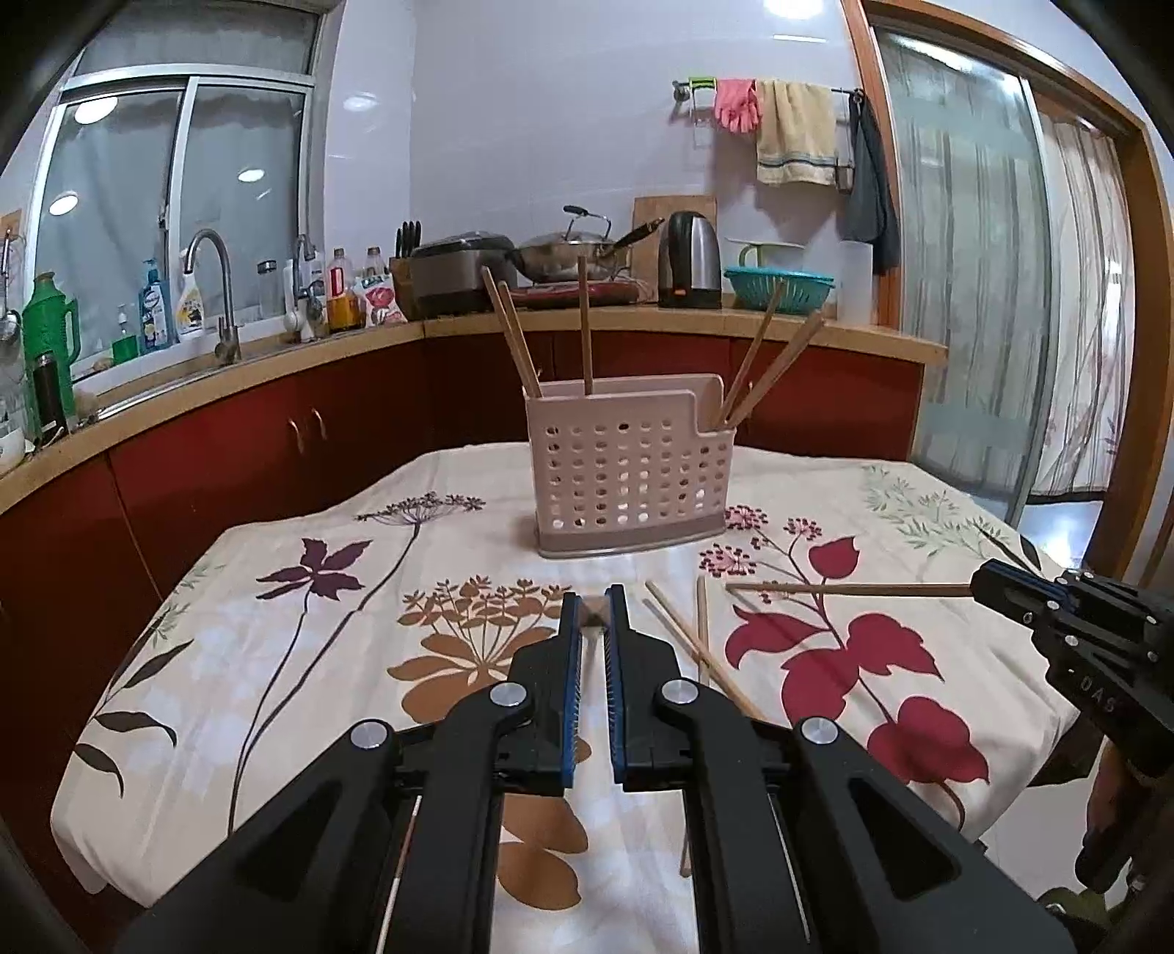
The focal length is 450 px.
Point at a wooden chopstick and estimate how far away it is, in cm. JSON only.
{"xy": [789, 356], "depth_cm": 34.4}
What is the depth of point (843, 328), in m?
0.665
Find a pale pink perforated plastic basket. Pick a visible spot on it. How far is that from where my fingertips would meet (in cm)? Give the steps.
Where the fingertips would meet: at (589, 611), depth ≈ 13.1 cm
Pale pink perforated plastic basket: at (629, 472), depth ≈ 38.2 cm
Ahead = object depth - fingertip depth = 38.2 - 13.1 = 25.1 cm
Right of the fingertips ≈ 3.4 cm
Down from the fingertips ≈ -5.3 cm
Total distance = √(ahead² + right² + down²) = √(25.1² + 3.4² + (-5.3)²) = 25.9 cm
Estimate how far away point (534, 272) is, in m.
1.055
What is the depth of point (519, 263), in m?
1.061
